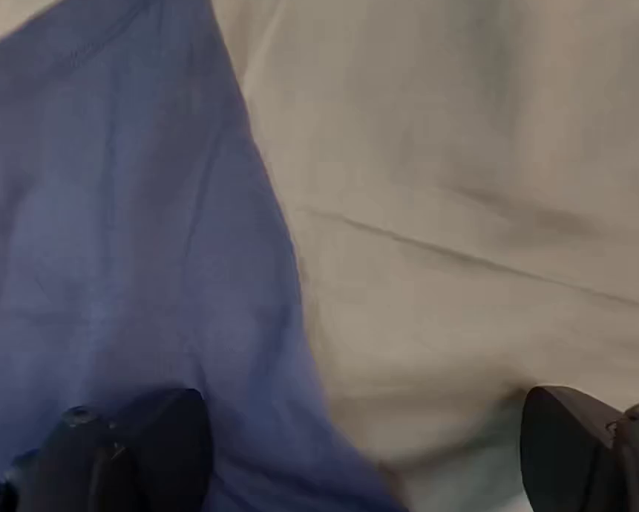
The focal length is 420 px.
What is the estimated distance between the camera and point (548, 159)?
0.336 ft

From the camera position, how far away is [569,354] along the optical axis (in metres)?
0.104

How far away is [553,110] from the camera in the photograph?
103mm

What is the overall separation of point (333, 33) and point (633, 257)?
110mm

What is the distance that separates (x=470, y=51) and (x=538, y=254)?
6.1 centimetres

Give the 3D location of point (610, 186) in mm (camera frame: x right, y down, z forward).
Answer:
(84, -18, 101)

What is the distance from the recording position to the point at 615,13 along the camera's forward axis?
0.341 feet

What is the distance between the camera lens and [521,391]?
0.109 m

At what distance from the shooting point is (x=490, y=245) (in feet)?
0.341

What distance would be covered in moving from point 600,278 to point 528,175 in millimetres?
36

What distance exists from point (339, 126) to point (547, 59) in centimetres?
6.8

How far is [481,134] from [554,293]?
1.90 inches

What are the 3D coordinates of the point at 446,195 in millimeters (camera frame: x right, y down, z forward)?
(33, -15, 104)

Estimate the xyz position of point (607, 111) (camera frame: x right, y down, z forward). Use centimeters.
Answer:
(8.7, -4.2, 10.2)

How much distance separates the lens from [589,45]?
4.08 inches

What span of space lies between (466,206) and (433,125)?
0.92 inches

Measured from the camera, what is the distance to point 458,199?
0.104 m

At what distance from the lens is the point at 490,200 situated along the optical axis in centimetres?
10.3
